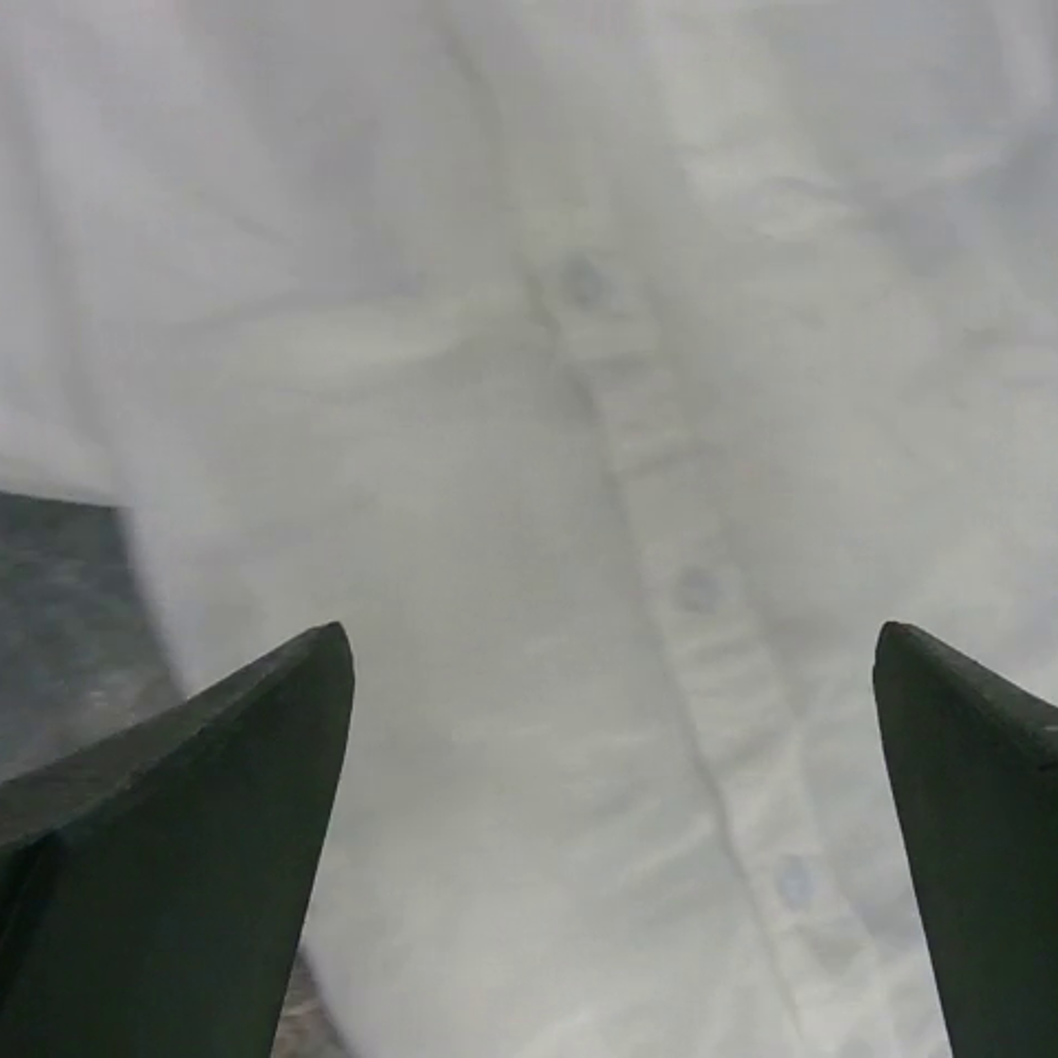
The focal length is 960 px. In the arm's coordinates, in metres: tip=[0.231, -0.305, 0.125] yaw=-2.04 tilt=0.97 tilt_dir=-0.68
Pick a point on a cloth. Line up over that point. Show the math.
Cloth: pixel (607, 342)
Where the gripper would land: (504, 627)
Error right in the picture ≈ 0.027 m
Error up in the picture ≈ 0.074 m
Picture right, in the arm's axes = (cos(yaw), sin(yaw)) = (cos(-2.04), sin(-2.04)) = (-0.452, -0.892)
Picture up, in the arm's axes = (-sin(yaw), cos(yaw)) = (0.892, -0.452)
Move = error right × picture right + error up × picture up = 0.027 × (-0.452, -0.892) + 0.074 × (0.892, -0.452) = (0.054, -0.058) m
Target = tip + move = (0.231, -0.305) + (0.054, -0.058) = (0.285, -0.363) m
Distance to move = √(0.054² + (-0.058)²) = 0.079 m
Already lined up (within 0.02 m)? 0.079 ≥ 0.02, so no
